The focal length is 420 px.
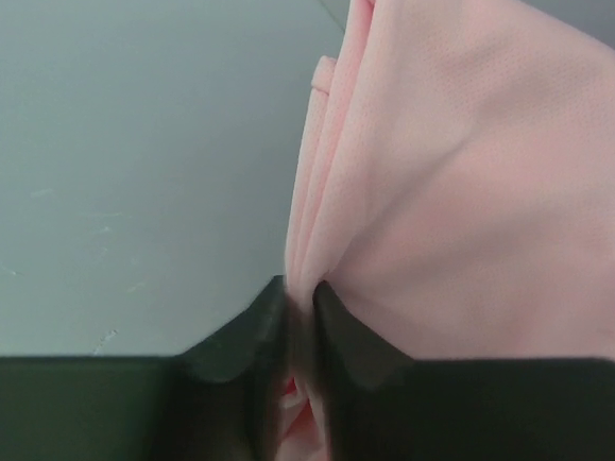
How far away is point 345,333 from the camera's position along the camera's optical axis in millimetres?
91

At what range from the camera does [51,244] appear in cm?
19.2

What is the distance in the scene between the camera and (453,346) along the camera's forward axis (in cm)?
16.4

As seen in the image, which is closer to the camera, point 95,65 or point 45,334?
point 95,65

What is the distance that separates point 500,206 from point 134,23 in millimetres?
174

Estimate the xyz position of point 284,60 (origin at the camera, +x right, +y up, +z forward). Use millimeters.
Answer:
(-14, 99, 244)

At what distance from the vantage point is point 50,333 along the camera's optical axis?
0.672ft

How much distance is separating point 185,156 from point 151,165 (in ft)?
0.062

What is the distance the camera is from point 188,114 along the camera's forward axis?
0.215 meters

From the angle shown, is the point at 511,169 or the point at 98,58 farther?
the point at 98,58

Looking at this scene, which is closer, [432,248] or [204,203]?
[432,248]

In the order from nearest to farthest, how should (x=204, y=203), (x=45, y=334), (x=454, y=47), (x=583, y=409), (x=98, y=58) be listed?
(x=583, y=409) < (x=454, y=47) < (x=98, y=58) < (x=45, y=334) < (x=204, y=203)

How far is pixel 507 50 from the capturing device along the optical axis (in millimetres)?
154

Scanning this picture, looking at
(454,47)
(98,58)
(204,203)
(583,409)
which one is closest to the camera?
(583,409)

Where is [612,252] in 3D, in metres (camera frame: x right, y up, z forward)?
(0.122, -0.009, 0.165)

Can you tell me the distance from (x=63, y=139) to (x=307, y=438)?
0.525 ft

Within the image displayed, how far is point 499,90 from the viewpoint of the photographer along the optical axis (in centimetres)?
15.5

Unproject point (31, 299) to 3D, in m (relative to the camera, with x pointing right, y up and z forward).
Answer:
(-0.131, -0.032, 0.194)

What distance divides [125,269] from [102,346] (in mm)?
47

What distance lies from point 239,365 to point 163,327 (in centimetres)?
19.6

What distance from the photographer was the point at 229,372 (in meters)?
0.066

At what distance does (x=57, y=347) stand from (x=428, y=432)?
231 mm

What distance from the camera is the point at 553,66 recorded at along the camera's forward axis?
0.157 m
